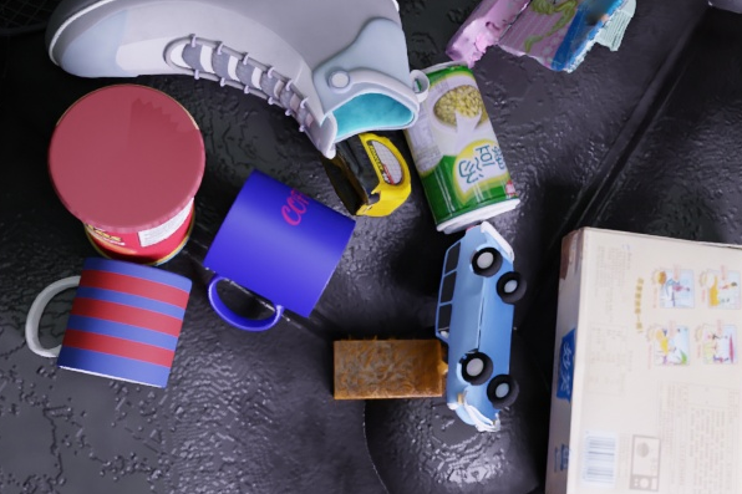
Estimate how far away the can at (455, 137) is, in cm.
88.2
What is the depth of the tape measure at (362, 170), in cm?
86.6
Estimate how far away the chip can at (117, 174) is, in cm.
74.8
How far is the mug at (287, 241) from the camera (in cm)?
83.2
